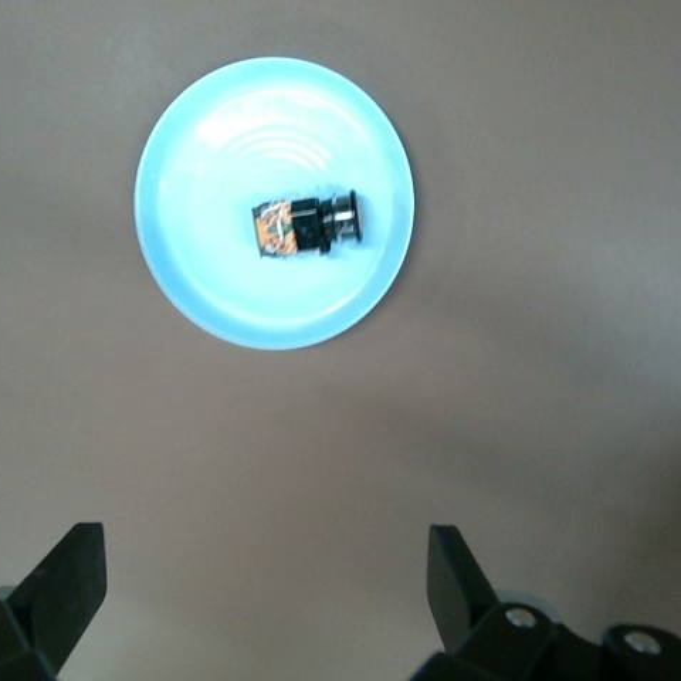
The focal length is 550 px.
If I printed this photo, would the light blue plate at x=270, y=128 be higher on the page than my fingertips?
yes
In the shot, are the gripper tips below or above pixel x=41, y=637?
above
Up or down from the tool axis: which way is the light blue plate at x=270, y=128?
up
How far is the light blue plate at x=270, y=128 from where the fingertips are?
roughly 28.2cm
